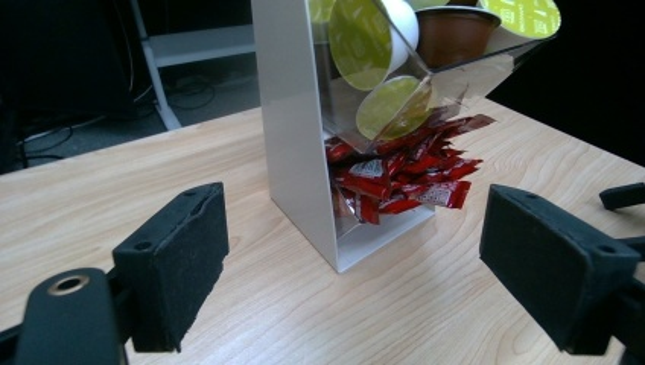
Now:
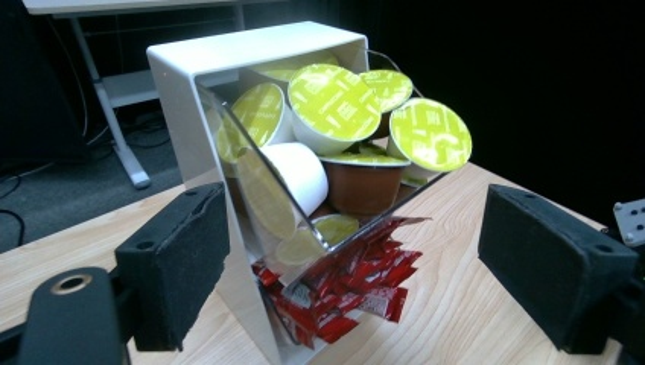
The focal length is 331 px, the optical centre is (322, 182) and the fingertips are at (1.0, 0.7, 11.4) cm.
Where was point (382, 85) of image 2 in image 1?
out of view
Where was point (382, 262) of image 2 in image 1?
[443, 162]
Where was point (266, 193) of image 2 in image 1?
[362, 37]
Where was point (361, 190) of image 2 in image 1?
[453, 39]
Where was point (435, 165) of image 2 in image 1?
[523, 32]
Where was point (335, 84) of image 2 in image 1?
out of view
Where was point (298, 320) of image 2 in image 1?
[368, 190]
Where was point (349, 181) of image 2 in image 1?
[441, 30]
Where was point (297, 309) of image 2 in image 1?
[368, 179]
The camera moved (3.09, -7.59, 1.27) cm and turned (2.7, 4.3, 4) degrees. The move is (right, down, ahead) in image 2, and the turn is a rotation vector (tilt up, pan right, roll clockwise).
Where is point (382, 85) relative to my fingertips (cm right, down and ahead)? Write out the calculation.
In image 1: out of view, so can't triangulate
Depth ≈ 21.8 cm
Right of the camera = (x − centre x) × depth ÷ focal length = (382 − 322) × 21.8 ÷ 331 = 4.0 cm
Down from the camera = (y − centre y) × depth ÷ focal length = (85 − 182) × 21.8 ÷ 331 = -6.4 cm
Offset = (right, down, depth) − fingertips = (4.0, -6.4, 21.8) − (1.0, 0.7, 11.4) = (3.0, -7.1, 10.4) cm
Between the fingers? no
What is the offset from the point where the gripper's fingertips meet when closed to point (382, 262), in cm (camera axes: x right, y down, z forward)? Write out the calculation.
In image 1: (443, 162)
Lens distortion: small
Without the rotation = (443, 162) rotated by (-2.7, -4.3, -4) degrees = (414, 171)
Shift in y = 171 − 262 = -91 px
Pixels from centre = 171 − 182 = -11 px
Depth = (focal length × move down − pixels from centre × move ahead) ÷ shift = (331 × (-7.59) − (-11) × 1.27) ÷ (-91) = (-2512.29 − (-13.97)) ÷ (-91) = -2498.32 ÷ (-91) = 27.5 cm
Right of the camera = (x − centre x) × depth ÷ focal length = (382 − 322) × 27.5 ÷ 331 = 5.0 cm
Down from the camera = (y − centre y) × depth ÷ focal length = (262 − 182) × 27.5 ÷ 331 = 6.6 cm
Offset = (right, down, depth) − fingertips = (5.0, 6.6, 27.5) − (1.0, 0.7, 11.4) = (4.0, 5.9, 16.1) cm
Between the fingers? no
